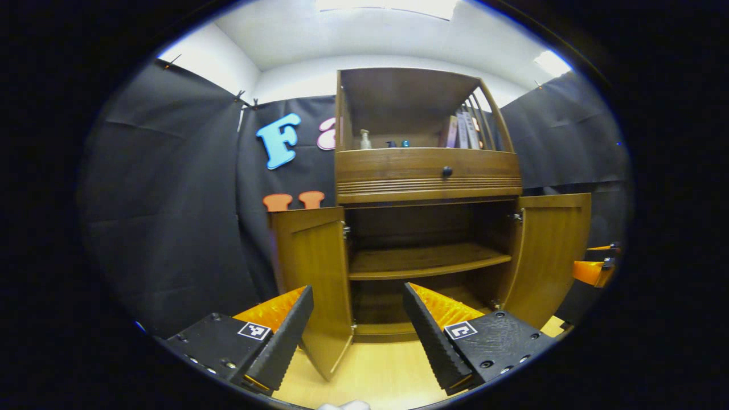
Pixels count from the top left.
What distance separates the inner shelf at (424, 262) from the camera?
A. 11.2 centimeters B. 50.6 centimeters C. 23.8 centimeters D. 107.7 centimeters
B
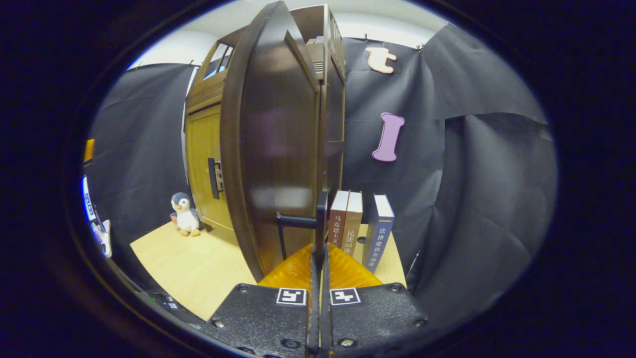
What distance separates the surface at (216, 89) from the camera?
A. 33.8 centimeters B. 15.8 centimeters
A
